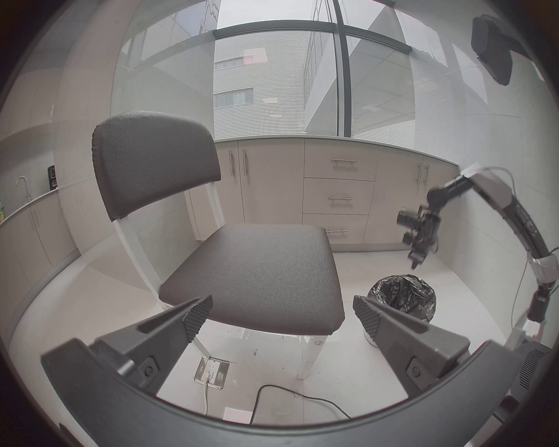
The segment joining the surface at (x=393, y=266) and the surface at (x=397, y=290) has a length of 54.3 cm.
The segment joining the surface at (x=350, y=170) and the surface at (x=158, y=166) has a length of 88.7 cm.
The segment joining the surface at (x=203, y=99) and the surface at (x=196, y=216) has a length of 98.5 cm.
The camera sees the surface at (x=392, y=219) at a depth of 91.8 cm.
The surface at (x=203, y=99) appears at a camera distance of 95.1 cm.
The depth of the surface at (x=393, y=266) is 92.2 cm.
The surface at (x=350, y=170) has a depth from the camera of 80.8 cm.
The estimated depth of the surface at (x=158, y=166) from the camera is 25.1 cm.
